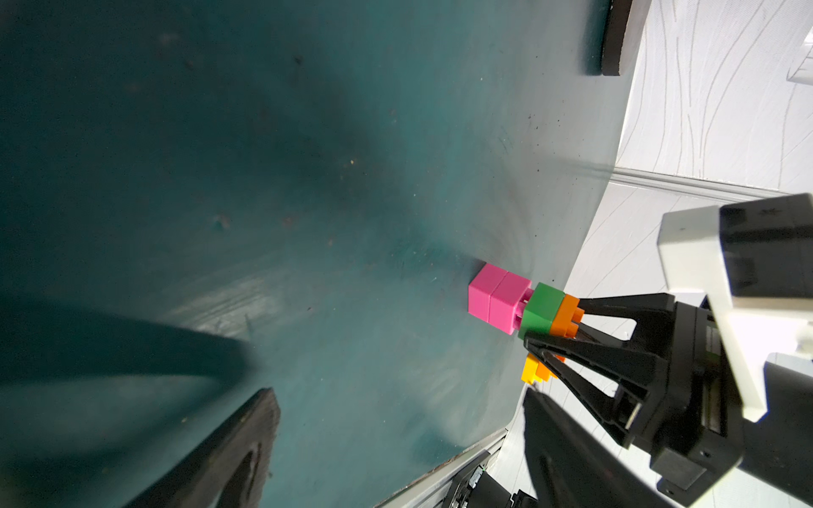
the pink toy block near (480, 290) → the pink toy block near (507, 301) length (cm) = 2.0
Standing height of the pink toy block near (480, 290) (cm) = 1.6
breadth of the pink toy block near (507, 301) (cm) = 2.4
